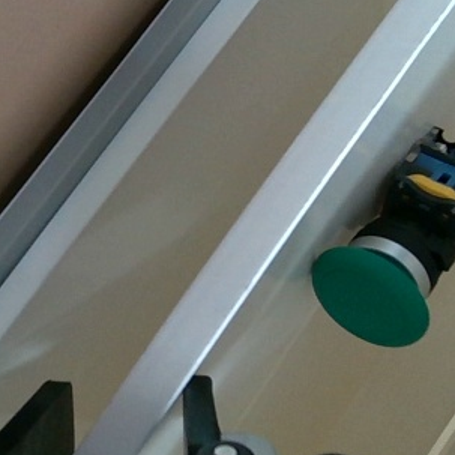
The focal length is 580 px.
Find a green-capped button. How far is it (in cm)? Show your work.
Location: (370, 296)
Opposite edges: (327, 251), (416, 340)
Apparent span = √((416 - 327)² + (340 - 251)²) = 126 px
Physical span ≈ 3.9 cm
Depth = focal length × physical span / apparent span = 580 × 3.9 / 126 = 18.0 cm
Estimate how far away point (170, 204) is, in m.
0.206
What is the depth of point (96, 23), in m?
0.186
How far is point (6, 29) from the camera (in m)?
0.163
